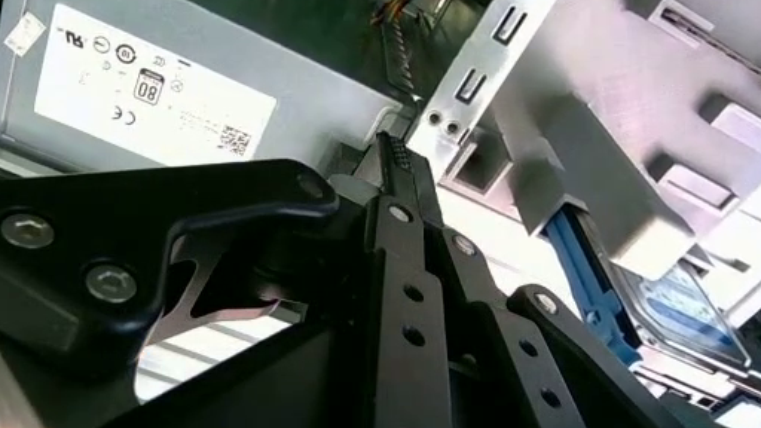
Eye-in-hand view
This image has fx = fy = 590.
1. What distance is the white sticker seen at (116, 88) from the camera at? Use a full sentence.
The z-distance from the camera to the white sticker seen at (116, 88) is 204 mm.
